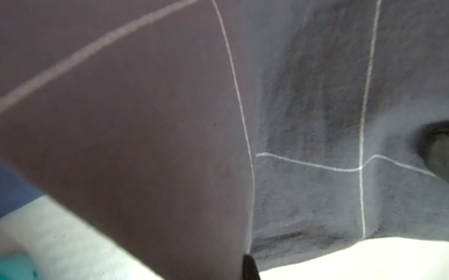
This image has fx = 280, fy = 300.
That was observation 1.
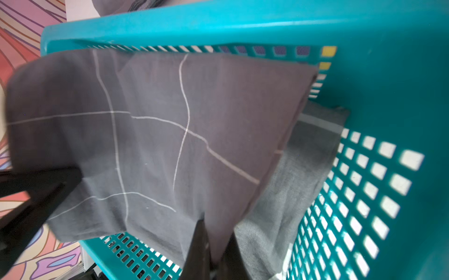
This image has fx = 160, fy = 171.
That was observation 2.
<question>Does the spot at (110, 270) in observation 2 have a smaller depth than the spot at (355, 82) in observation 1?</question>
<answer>Nope</answer>
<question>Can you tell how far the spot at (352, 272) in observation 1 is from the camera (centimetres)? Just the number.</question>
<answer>33.7</answer>
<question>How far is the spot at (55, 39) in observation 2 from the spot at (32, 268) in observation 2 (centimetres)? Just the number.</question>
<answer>64.6</answer>
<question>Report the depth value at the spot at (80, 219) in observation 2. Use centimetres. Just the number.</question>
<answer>16.9</answer>
